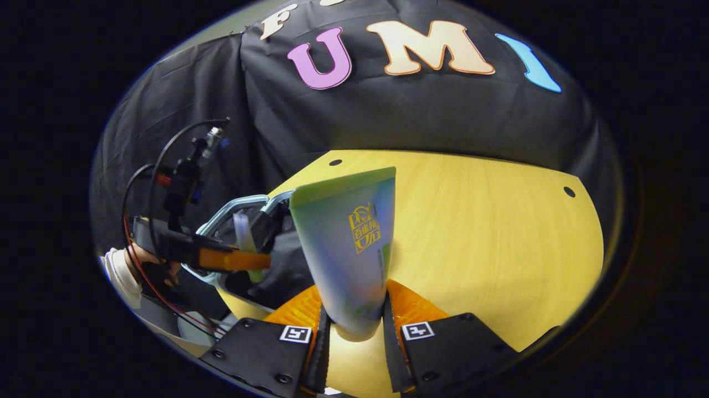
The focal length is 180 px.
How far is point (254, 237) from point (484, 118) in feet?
2.508

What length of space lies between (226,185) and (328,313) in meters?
1.031

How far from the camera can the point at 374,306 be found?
0.093 meters

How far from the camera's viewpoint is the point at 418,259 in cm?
28.2

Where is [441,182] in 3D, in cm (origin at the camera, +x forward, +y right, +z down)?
(44.7, 23.7, -7.0)

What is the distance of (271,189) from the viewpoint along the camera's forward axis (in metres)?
1.058

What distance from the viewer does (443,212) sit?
1.177ft

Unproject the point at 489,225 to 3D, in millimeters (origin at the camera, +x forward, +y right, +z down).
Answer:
(286, 274, 48)

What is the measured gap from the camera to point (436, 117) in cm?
49.4

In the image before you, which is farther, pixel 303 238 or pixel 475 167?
pixel 475 167

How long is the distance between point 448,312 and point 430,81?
2.222 feet

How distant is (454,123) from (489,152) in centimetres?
17.5

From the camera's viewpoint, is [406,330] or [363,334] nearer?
[406,330]

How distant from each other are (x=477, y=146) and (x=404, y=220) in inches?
17.20

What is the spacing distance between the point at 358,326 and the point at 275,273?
0.274 m

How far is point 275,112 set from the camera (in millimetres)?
771

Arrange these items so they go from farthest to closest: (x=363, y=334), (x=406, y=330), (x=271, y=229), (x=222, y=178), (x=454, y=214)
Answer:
(x=222, y=178) > (x=271, y=229) > (x=454, y=214) > (x=363, y=334) > (x=406, y=330)

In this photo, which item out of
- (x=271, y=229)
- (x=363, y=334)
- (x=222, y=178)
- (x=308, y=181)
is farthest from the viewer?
(x=222, y=178)

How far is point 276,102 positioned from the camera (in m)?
0.718

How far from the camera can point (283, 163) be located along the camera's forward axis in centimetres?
102.3

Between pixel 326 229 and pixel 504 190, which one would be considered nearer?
pixel 326 229

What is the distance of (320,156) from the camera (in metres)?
0.836

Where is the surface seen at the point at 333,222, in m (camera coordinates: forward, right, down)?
(0.067, -0.009, 0.007)
